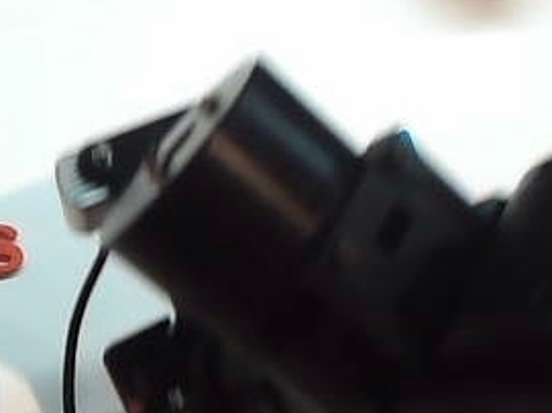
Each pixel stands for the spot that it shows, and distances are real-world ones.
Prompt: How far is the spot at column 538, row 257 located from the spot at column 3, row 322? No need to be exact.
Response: 31 centimetres

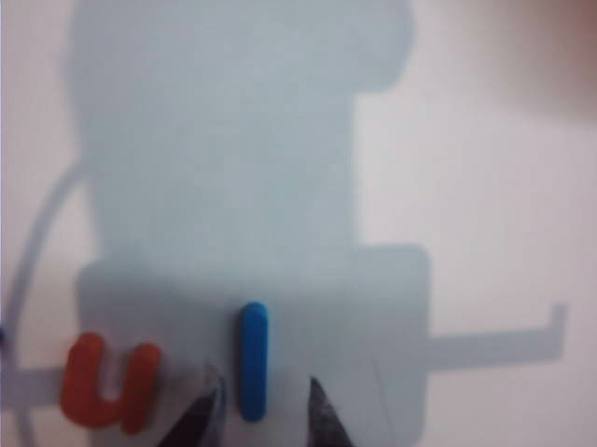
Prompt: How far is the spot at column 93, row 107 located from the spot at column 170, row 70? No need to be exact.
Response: 2 centimetres

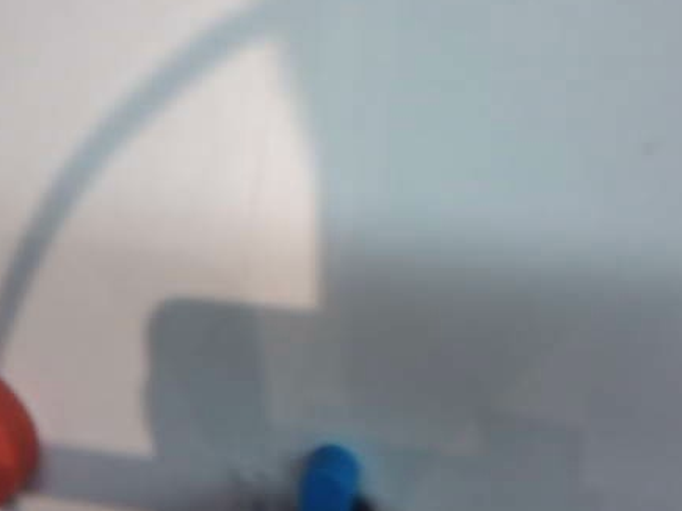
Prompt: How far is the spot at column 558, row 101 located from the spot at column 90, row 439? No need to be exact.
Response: 8 centimetres

